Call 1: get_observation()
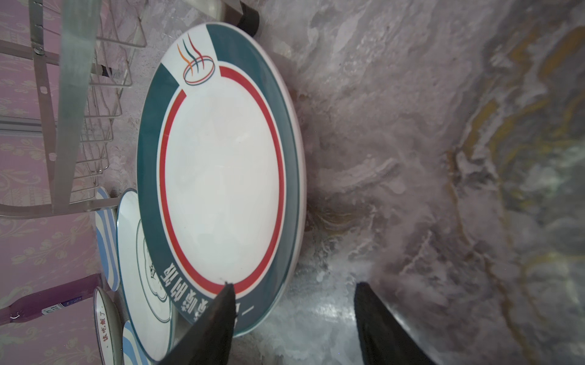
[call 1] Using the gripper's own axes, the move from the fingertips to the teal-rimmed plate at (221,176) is 5.4 centimeters left, 1.7 centimeters up and 8.1 centimeters forward.
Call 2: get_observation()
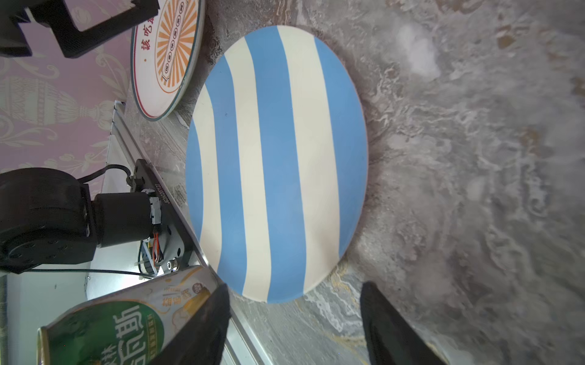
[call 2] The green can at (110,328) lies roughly 14.2 centimeters from the fingertips.
